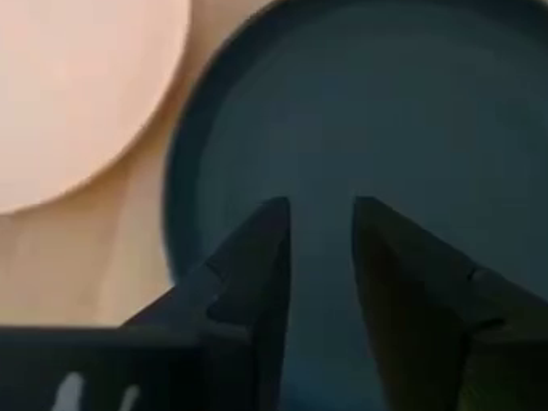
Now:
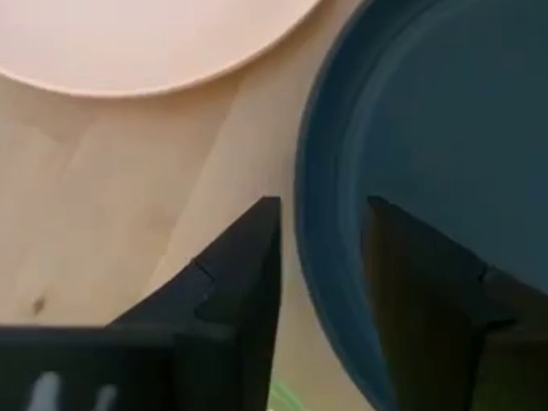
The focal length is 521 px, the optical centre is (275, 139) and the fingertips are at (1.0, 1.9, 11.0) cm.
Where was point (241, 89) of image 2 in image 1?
[131, 175]
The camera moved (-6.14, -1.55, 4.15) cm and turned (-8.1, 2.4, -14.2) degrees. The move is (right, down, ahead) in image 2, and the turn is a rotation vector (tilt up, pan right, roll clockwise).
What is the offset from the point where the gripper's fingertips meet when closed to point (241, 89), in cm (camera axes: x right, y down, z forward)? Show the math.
Match in image 1: (131, 175)
Lens distortion: small
With the camera's turn undone = (131, 175) rotated by (8.1, -2.4, 14.2) degrees = (111, 62)
Shift in x = 111 - 241 = -130 px
Pixels from centre = 111 - 275 = -164 px
Depth = (focal length × move right - pixels from centre × move ahead) / shift = (521 × (-6.14) - (-164) × 4.15) / (-130) = (-3198.94 - (-680.6)) / (-130) = -2518.34 / (-130) = 19.4 cm
Right of the camera = (x - centre x) × depth / focal length = (241 - 275) × 19.4 / 521 = -1.3 cm
Down from the camera = (y - centre y) × depth / focal length = (89 - 139) × 19.4 / 521 = -1.9 cm
Offset = (right, down, depth) - fingertips = (-1.3, -1.9, 19.4) - (1.0, 1.9, 11.0) = (-2.3, -3.8, 8.4) cm
Between the fingers? no
